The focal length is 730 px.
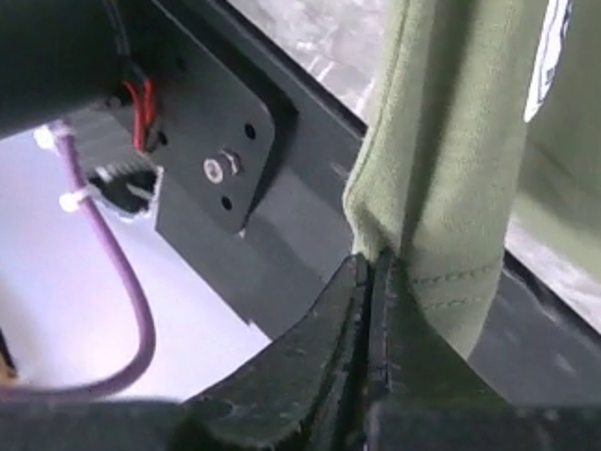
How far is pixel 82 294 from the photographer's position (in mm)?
448

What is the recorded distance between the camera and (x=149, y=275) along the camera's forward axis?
37.6 centimetres

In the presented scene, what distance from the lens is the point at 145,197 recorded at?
0.348 meters

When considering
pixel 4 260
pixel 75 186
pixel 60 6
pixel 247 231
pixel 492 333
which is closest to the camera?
pixel 492 333

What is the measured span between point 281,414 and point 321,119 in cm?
18.1

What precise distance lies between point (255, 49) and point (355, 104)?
0.148ft

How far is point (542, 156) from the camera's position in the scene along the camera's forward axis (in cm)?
19.3

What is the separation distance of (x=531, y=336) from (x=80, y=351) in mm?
343

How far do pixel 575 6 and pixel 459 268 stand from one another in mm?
72

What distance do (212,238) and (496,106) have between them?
0.662 ft

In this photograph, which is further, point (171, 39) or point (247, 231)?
point (247, 231)

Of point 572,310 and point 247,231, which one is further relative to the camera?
point 247,231

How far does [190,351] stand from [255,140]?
156mm

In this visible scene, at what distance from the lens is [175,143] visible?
11.78 inches

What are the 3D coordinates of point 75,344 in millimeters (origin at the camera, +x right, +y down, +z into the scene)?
(-142, 75, 492)

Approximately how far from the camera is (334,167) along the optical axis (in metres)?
0.253

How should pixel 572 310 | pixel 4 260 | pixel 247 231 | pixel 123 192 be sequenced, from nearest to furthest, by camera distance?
pixel 572 310 < pixel 247 231 < pixel 123 192 < pixel 4 260

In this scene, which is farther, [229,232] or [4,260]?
[4,260]

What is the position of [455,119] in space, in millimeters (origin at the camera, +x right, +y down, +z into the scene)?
(30, -20, 138)

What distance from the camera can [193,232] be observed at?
33.0cm

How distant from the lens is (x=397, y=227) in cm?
14.4

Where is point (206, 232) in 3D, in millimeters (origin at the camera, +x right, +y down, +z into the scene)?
(-39, 3, 323)

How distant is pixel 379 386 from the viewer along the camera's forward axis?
83 mm
